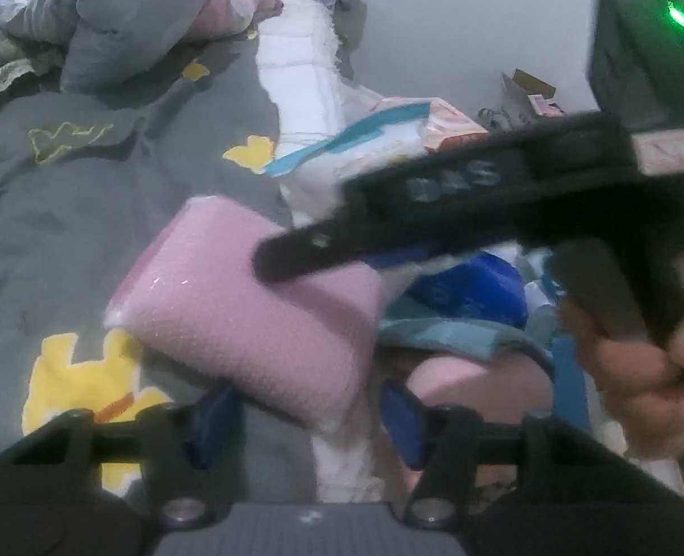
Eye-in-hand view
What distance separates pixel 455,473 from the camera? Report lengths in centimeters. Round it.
7 centimeters
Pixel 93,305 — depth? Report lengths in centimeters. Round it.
17 centimeters
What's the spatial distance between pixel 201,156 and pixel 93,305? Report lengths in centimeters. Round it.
15 centimeters
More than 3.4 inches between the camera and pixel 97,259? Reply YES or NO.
YES
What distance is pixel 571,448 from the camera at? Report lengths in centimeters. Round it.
8 centimeters
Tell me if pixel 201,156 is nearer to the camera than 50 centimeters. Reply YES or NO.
YES
